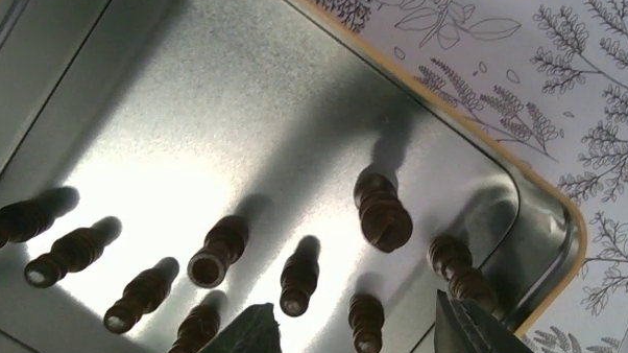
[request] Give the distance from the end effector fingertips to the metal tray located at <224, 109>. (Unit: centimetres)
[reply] 11.3 cm
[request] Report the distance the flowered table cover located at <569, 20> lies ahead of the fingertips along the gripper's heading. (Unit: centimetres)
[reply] 11.8 cm
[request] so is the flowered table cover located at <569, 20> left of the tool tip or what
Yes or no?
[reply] no
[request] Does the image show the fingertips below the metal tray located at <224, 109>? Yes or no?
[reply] yes
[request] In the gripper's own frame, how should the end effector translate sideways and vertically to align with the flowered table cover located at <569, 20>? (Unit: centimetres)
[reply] right: 8.0 cm; up: 4.8 cm
